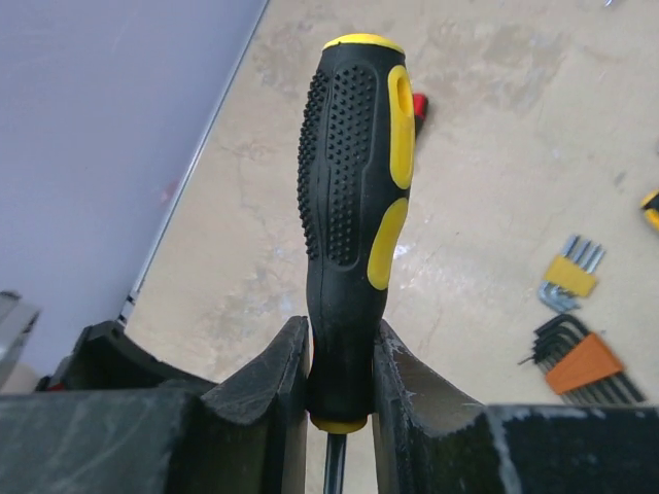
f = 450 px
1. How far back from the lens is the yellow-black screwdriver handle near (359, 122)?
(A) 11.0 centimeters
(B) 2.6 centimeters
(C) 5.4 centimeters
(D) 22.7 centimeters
A
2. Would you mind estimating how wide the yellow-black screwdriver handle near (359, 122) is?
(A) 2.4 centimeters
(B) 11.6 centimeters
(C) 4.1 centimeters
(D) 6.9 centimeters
A
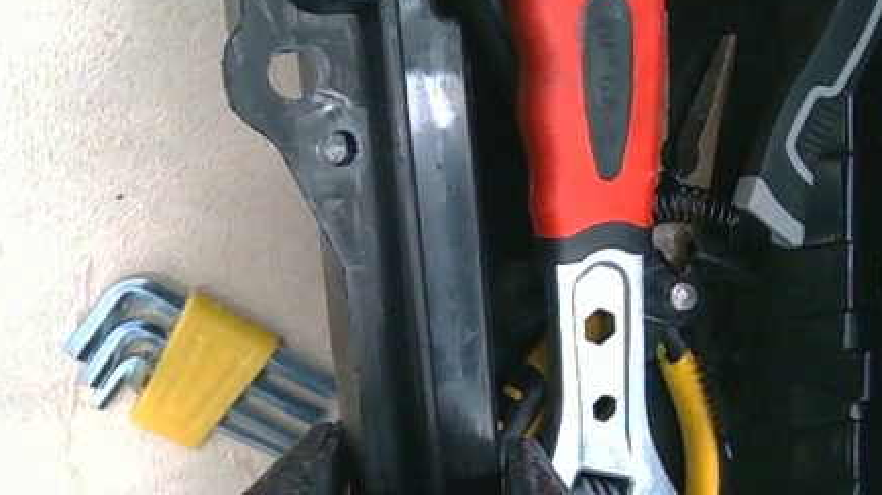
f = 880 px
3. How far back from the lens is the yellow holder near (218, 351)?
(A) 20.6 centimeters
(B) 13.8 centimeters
A
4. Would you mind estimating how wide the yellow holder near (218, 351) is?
2.0 centimeters
